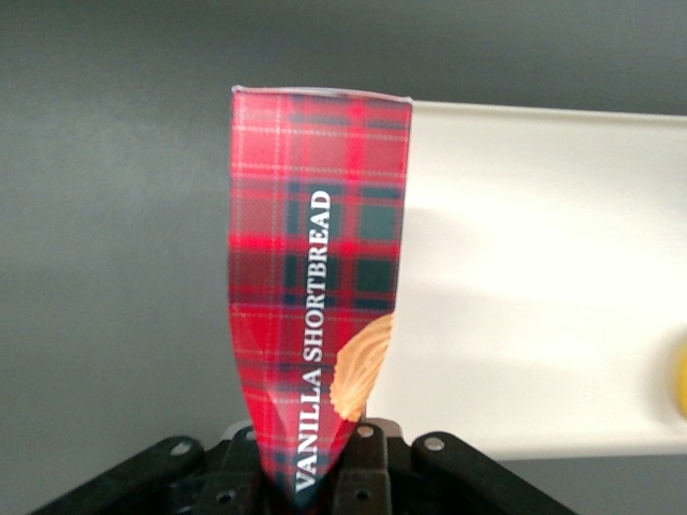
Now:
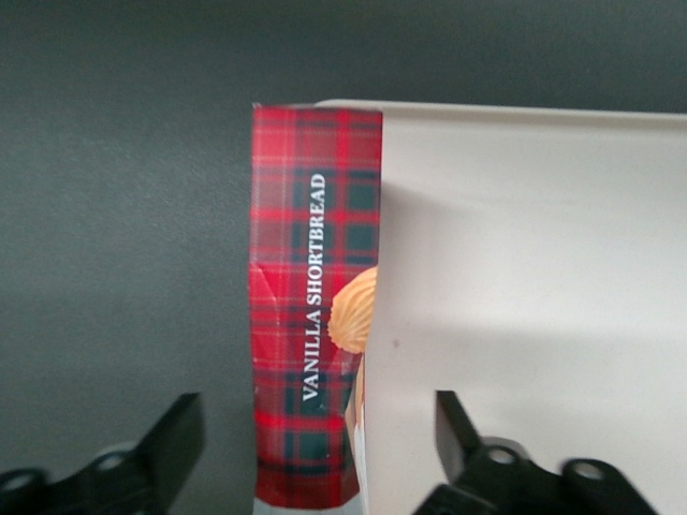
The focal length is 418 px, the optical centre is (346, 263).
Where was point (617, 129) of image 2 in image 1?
[541, 120]
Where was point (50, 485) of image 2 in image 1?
on the gripper
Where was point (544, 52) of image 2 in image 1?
[491, 60]
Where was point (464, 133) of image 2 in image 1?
[430, 122]
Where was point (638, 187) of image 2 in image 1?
[553, 164]
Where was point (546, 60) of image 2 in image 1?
[492, 66]
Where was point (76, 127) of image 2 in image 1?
[133, 114]
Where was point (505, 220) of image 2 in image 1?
[459, 188]
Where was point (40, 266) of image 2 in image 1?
[111, 224]
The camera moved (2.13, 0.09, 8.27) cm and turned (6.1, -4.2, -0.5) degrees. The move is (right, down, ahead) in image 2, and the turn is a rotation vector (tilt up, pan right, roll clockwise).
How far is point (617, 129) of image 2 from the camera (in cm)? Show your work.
Match in image 1: (541, 120)
Lens distortion: small
Without the rotation = (541, 120) rotated by (-6.1, 4.2, 0.5) degrees = (574, 166)
Disparity in x = 574 - 617 = -43 px
Pixels from centre = 574 - 346 = 228 px
Depth = (focal length * move right - pixels from centre * move ahead) / disparity = (418 * 2.13 - 228 * 8.27) / (-43) = (890.34 - 1885.56) / (-43) = -995.22 / (-43) = 23.1 cm
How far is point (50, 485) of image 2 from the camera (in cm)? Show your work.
Match in image 1: it moves with the camera, so can't triangulate
Depth by eye: about 10.4 cm
